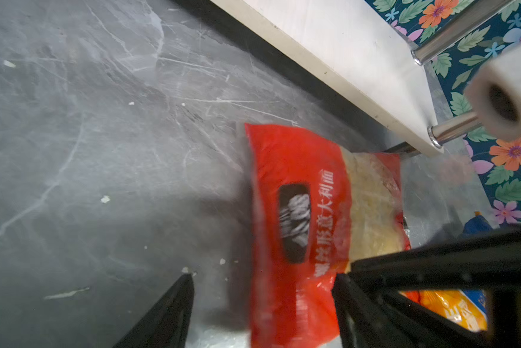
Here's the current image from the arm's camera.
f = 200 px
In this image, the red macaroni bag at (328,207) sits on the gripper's right.
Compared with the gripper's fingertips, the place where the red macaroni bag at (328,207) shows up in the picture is higher.
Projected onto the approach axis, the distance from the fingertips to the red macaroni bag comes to 6.4cm.
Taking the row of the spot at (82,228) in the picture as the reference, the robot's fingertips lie below it.
